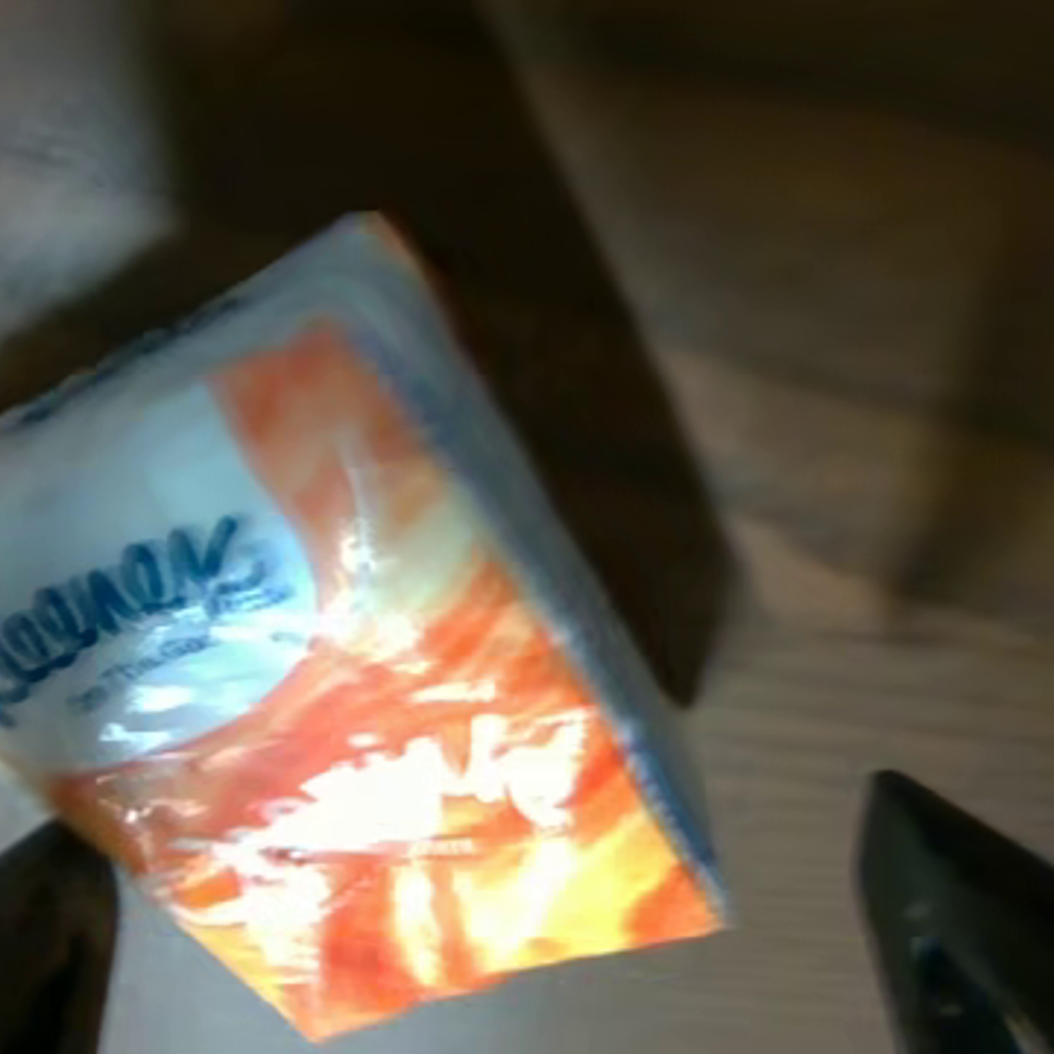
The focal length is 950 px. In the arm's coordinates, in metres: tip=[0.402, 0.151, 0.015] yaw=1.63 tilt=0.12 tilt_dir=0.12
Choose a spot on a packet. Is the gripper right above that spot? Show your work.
Packet: pixel (221, 598)
Going straight down, the gripper lands at: (460, 871)
Error right in the picture ≈ -0.017 m
Error up in the picture ≈ 0.039 m
Picture right, in the arm's axes = (cos(yaw), sin(yaw)) = (cos(1.63), sin(1.63)) = (-0.059, 0.998)
Picture up, in the arm's axes = (-sin(yaw), cos(yaw)) = (-0.998, -0.059)
Move = error right * picture right + error up * picture up = -0.017 * (-0.059, 0.998) + 0.039 * (-0.998, -0.059) = (-0.038, -0.019) m
Target = tip + move = (0.402, 0.151) + (-0.038, -0.019) = (0.364, 0.132) m
Length of the move = sqrt((-0.038)^2 + (-0.019)^2) = 0.042 m
Lined up (within 0.02 m)? 0.042 >= 0.02, so no
